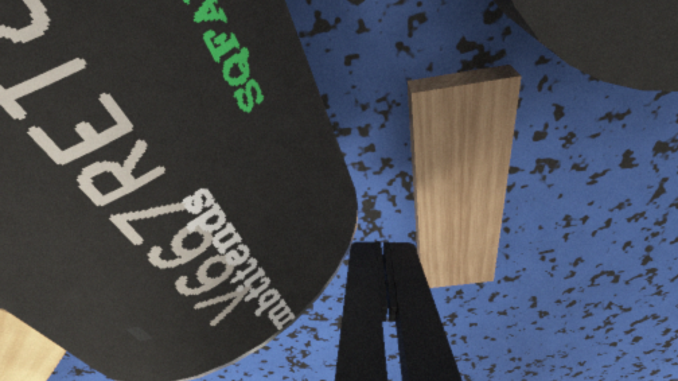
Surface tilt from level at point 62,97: 32 degrees
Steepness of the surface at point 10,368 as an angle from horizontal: 0 degrees
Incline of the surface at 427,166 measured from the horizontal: 0 degrees
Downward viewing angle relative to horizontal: 52 degrees
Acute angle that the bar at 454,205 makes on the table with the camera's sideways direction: 80 degrees
